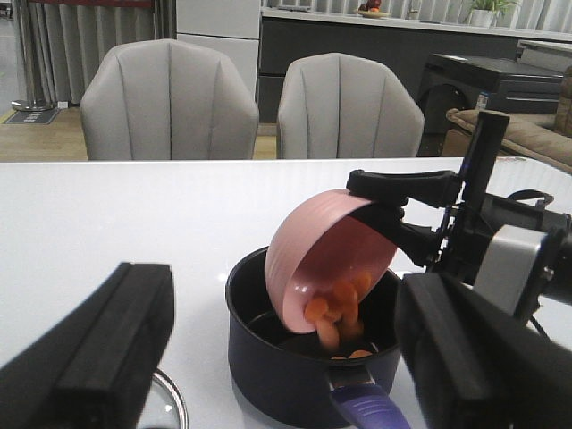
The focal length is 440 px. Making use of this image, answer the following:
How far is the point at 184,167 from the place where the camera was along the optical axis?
2.769 ft

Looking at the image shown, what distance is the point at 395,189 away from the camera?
306 millimetres

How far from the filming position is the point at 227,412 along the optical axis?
1.225ft

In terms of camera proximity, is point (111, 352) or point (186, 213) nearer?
point (111, 352)

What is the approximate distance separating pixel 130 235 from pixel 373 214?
406 millimetres

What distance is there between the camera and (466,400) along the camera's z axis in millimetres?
74

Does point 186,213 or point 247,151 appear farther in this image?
point 247,151

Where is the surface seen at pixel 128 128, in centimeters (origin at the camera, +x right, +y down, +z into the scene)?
(-44.2, -18.5, 122.8)

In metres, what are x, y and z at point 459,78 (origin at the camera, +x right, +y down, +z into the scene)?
(0.824, -0.554, 2.101)

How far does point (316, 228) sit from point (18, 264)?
415 millimetres

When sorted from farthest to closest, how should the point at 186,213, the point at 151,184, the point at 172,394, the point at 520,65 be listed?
1. the point at 520,65
2. the point at 151,184
3. the point at 186,213
4. the point at 172,394

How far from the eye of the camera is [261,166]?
0.882 meters

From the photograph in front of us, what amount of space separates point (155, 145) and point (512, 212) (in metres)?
1.139

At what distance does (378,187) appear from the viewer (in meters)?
0.313

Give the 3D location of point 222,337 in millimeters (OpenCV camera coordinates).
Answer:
(-65, 146, 451)

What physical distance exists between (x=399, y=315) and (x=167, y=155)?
50.20 inches

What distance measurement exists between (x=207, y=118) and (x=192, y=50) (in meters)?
0.200

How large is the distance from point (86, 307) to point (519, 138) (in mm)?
1751

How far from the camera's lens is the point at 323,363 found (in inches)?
12.68

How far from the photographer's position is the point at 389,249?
15.40 inches

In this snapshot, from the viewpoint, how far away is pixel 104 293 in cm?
8.7

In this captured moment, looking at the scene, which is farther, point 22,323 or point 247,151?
point 247,151

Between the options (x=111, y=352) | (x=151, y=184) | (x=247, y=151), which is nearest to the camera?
(x=111, y=352)
